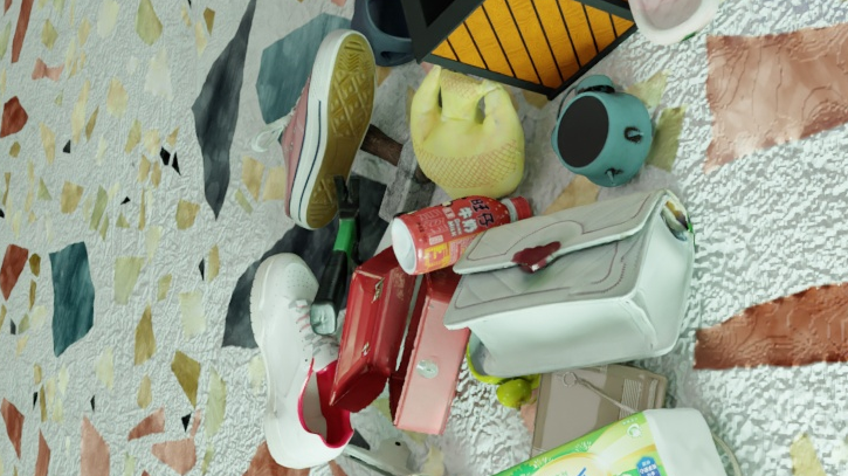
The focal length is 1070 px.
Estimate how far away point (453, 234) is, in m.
1.020
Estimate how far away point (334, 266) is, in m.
1.114
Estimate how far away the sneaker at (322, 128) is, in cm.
124.8
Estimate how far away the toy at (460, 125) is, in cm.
110.3
